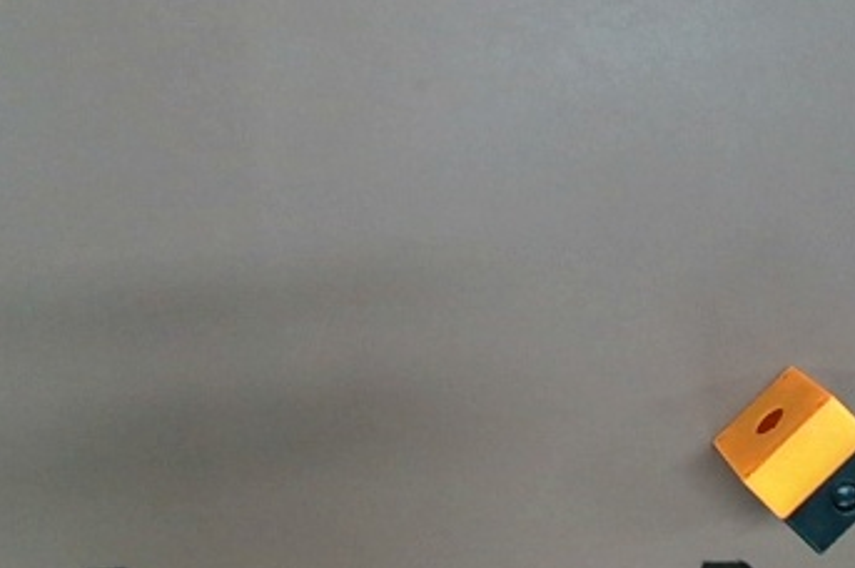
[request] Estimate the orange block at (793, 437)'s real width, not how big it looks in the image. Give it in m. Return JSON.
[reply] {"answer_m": 0.071}
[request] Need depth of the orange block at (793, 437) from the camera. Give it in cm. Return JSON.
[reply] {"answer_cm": 55.1}
